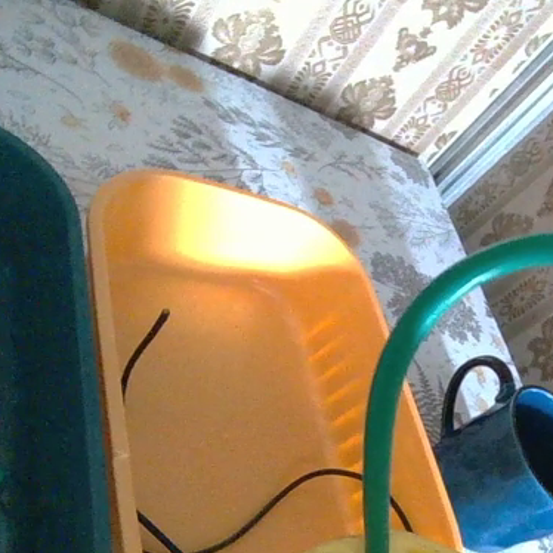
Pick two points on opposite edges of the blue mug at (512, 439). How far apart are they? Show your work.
Real span: about 11.4 cm
Endpoints: (486, 357), (544, 536)
Span in the image = sqrt((544 - 486)^2 + (536 - 357)^2) = 188 px
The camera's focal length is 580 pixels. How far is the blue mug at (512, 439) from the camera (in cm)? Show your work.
Depth = focal length * real span / span in the image = 580 * 11.4 / 188 = 35.2 cm
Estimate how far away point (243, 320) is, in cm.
35.6
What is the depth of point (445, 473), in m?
0.367
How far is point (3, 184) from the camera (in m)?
0.246
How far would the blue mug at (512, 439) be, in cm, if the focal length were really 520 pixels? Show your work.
Depth = focal length * real span / span in the image = 520 * 11.4 / 188 = 31.5 cm
